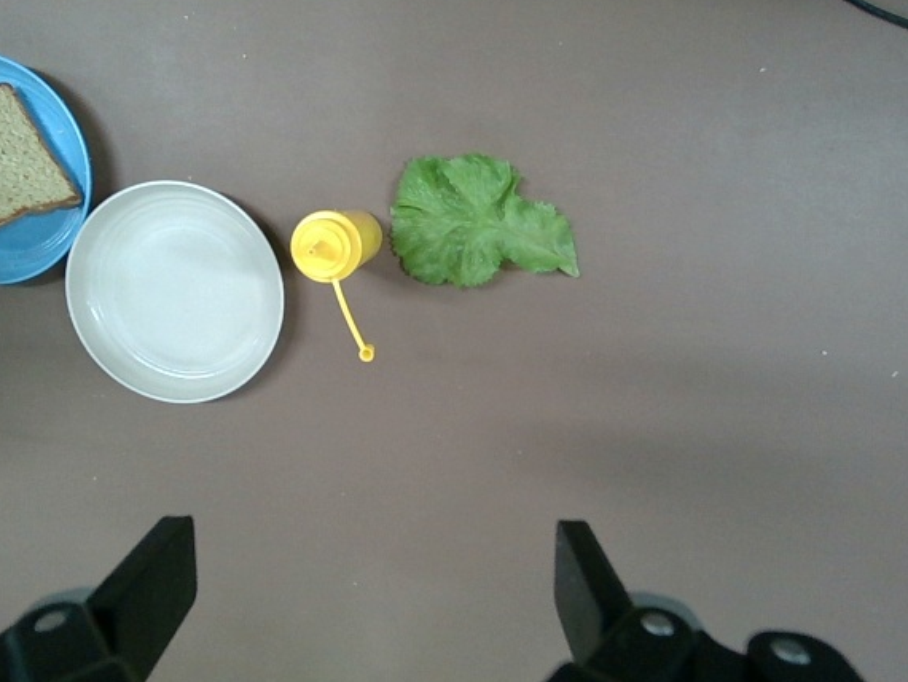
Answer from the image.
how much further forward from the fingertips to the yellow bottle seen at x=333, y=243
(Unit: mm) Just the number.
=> 239
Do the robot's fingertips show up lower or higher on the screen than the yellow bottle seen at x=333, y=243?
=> lower
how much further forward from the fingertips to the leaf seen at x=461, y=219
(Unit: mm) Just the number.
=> 372
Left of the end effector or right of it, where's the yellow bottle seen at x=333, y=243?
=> left
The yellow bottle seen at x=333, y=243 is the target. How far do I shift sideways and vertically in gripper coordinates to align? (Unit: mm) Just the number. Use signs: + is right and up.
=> [-43, 75]
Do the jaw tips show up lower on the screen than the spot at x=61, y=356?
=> yes
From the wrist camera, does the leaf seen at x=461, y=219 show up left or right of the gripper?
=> right
